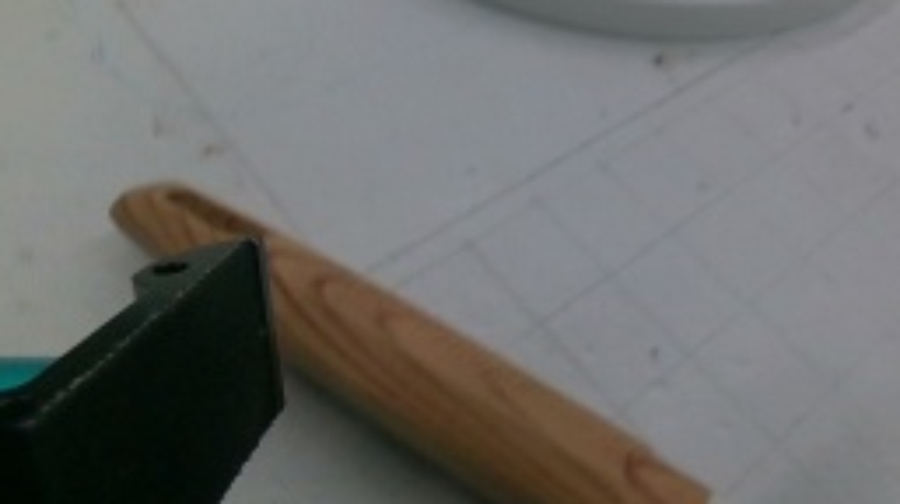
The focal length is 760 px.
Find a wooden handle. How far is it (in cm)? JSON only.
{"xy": [520, 442], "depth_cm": 11.7}
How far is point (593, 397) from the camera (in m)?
0.144
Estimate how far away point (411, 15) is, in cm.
20.2
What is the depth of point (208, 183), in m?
0.161
